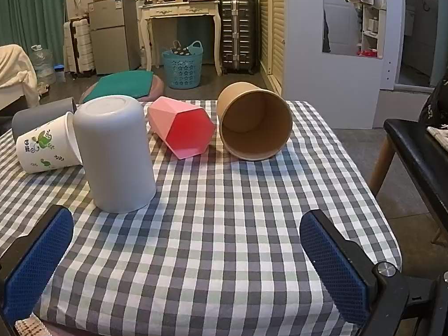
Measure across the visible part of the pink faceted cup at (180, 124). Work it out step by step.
Physical span ≈ 6.0 cm
Edges: (162, 141), (201, 107)
Apparent span = sqrt((201 - 162)^2 + (141 - 107)^2) = 52 px
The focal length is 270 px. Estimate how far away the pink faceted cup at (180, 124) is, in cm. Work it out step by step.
Depth = focal length * physical span / apparent span = 270 * 6.0 / 52 = 31.2 cm
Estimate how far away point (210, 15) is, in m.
2.28
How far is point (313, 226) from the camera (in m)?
0.09
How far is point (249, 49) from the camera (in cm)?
239.3
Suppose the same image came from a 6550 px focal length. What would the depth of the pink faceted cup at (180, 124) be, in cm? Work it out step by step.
Depth = focal length * physical span / apparent span = 6550 * 6.0 / 52 = 755.8 cm
